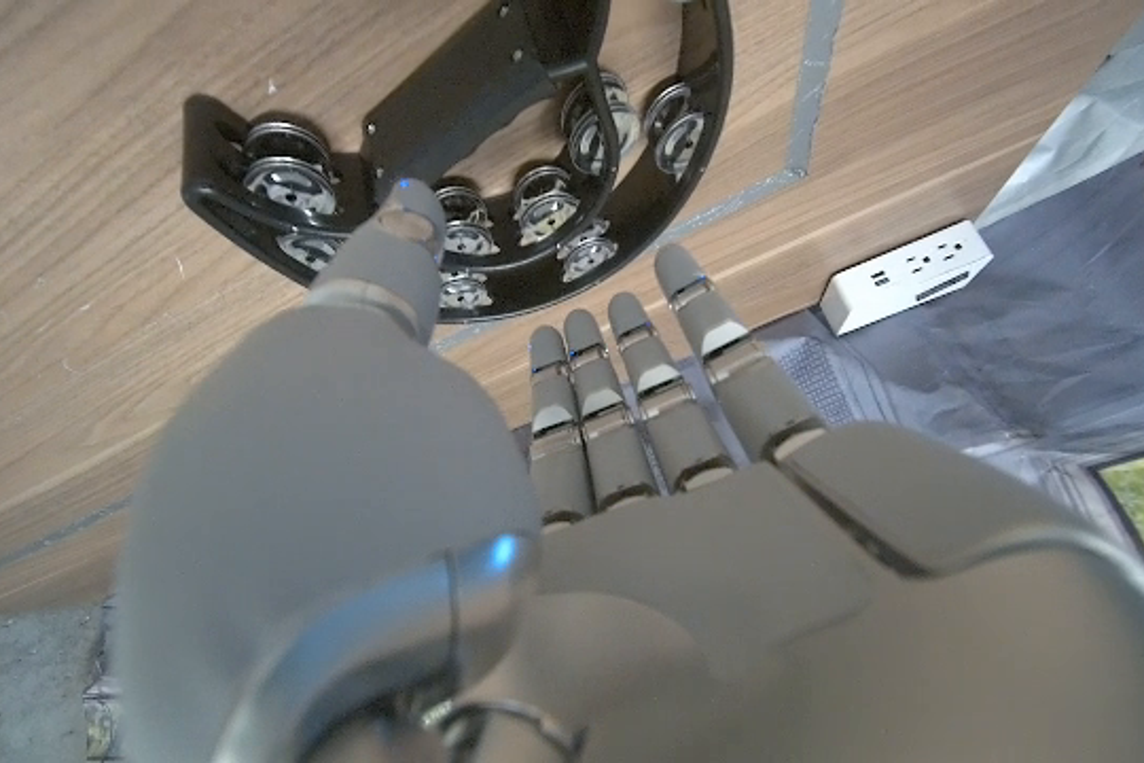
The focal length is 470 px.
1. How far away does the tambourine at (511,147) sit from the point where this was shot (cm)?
The camera is 25.5 centimetres from the tambourine at (511,147).
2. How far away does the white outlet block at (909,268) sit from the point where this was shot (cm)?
The camera is 49.4 centimetres from the white outlet block at (909,268).
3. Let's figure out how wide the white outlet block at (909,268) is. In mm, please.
Roughly 67 millimetres.
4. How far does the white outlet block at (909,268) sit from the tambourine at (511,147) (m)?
Just about 0.459 metres.
